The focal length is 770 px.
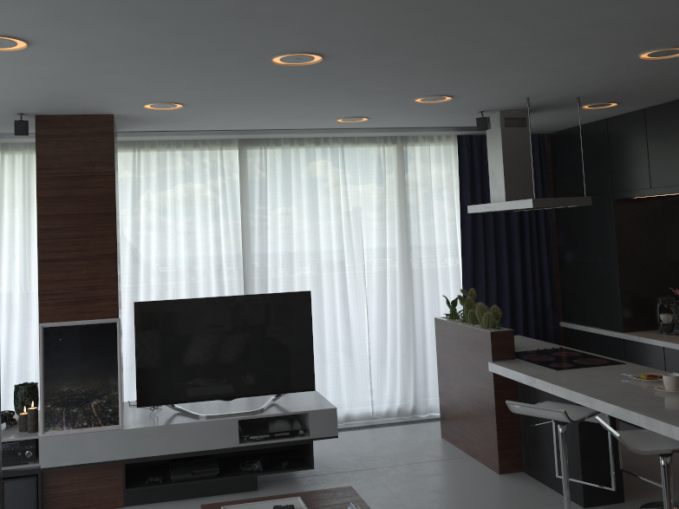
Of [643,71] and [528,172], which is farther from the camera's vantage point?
[528,172]

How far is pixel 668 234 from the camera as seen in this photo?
6.56 m

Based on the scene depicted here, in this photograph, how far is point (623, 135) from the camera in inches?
246

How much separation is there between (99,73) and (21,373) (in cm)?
343

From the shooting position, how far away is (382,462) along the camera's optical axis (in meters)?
5.82

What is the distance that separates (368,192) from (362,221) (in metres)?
0.28

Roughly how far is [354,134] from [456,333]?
6.47 feet

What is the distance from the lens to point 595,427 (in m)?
4.78

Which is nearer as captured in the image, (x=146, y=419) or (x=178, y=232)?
(x=146, y=419)

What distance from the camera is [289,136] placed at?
663cm

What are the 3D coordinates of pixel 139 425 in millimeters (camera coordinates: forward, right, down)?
(5107, -1308, 1107)

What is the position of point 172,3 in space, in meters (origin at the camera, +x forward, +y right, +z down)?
(2.68, -0.61, -0.91)

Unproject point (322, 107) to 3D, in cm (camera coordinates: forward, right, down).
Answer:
(518, -12, -100)

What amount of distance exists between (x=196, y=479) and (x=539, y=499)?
7.16 ft

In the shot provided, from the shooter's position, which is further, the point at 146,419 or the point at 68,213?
the point at 146,419

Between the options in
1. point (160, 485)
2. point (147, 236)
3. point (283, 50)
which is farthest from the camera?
point (147, 236)

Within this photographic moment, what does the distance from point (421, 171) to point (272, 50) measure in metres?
3.84

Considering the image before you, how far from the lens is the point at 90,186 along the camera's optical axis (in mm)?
4981

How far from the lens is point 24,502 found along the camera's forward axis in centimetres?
488

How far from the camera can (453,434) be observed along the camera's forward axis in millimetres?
6174

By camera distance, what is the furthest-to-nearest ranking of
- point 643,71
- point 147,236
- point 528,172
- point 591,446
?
point 147,236
point 528,172
point 591,446
point 643,71

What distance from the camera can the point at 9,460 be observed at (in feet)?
16.1

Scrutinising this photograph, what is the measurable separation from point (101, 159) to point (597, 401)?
3.34 meters
